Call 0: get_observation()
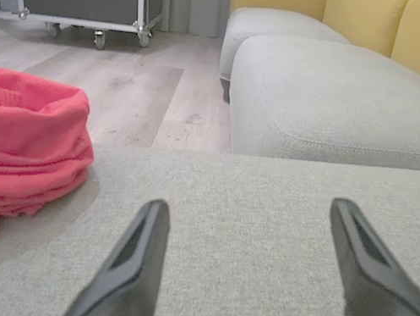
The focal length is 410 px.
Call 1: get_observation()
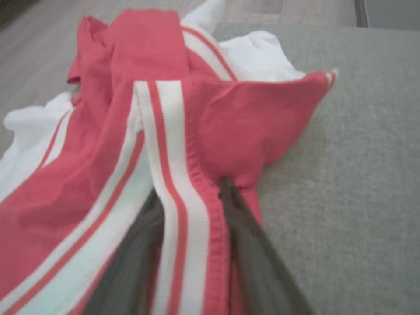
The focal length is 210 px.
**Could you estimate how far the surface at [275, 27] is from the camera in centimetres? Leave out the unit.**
20.9

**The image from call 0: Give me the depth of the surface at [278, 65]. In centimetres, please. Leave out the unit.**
104.6

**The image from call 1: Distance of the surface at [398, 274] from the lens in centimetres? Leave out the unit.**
8.9

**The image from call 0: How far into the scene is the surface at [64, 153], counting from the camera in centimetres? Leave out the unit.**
31.8

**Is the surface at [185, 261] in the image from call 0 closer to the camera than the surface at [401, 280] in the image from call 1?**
Nope.

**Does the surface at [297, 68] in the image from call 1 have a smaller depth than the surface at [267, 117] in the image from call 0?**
Yep.

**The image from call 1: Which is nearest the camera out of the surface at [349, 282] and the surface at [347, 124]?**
surface at [349, 282]

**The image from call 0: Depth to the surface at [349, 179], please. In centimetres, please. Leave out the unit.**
41.5

